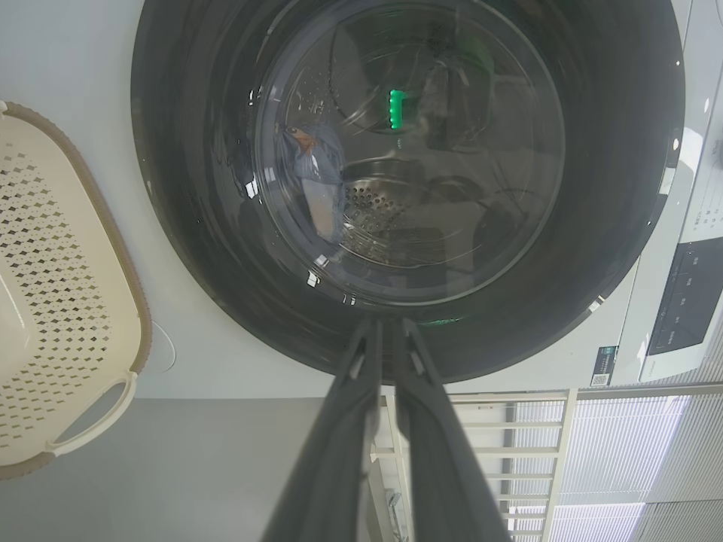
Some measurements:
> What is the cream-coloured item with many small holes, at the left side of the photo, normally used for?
Holding or carrying laundry
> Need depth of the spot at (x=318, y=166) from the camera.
Roughly 15.8 inches.
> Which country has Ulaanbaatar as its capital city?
Ulaanbaatar is the capital of Mongolia.
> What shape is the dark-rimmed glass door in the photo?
The glass door is round.
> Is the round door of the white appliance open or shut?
The round door is shut.
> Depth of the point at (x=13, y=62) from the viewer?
Roughly 13.0 inches.
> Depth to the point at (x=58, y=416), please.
Roughly 14.0 inches.
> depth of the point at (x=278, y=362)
Roughly 18.3 inches.
